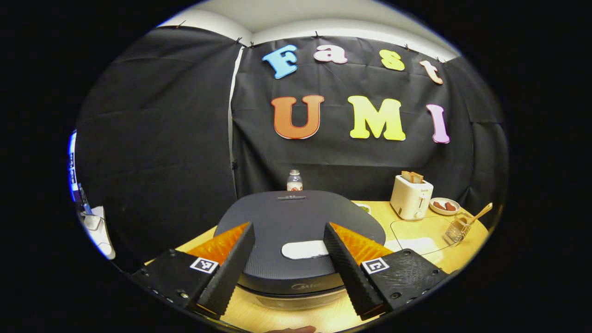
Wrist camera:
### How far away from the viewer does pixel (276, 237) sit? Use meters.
About 0.147 meters.

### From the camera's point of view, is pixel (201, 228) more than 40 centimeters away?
Yes.

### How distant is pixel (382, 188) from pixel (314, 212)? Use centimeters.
About 67.4 centimeters.

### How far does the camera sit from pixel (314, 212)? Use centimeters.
About 21.0 centimeters.

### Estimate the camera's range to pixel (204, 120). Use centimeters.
About 69.1 centimeters.

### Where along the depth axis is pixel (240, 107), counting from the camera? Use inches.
About 32.3 inches.

